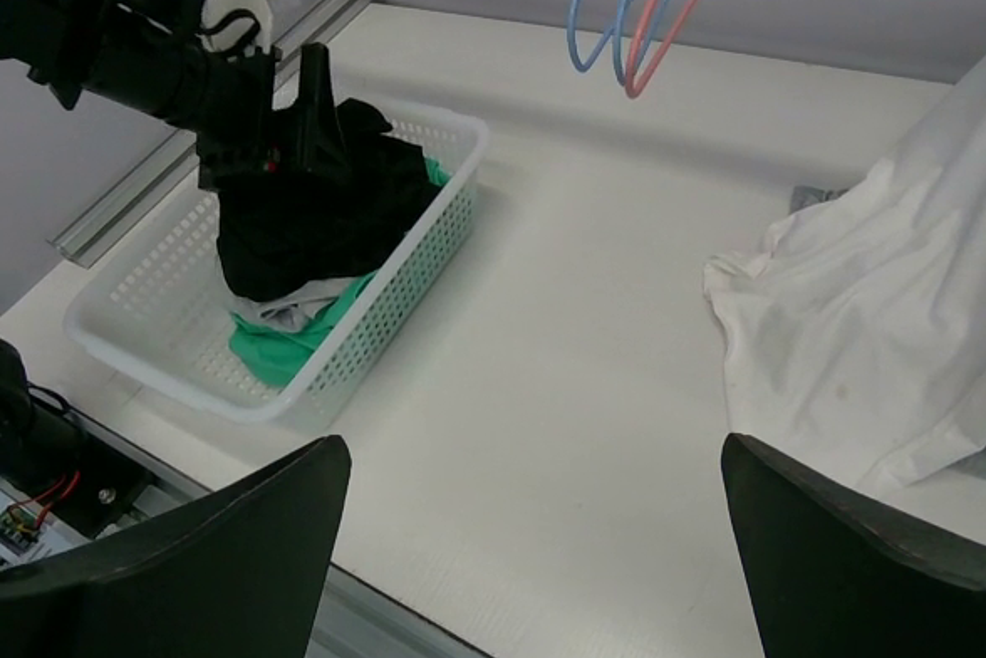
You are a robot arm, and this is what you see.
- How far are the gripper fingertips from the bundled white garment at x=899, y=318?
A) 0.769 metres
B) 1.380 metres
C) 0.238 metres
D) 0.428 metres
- D
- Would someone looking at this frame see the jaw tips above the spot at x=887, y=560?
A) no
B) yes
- B
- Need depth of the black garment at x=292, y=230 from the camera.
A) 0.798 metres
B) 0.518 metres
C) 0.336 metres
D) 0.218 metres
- B
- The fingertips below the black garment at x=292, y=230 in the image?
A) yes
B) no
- A
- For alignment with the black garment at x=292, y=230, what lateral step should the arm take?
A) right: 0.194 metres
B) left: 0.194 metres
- B
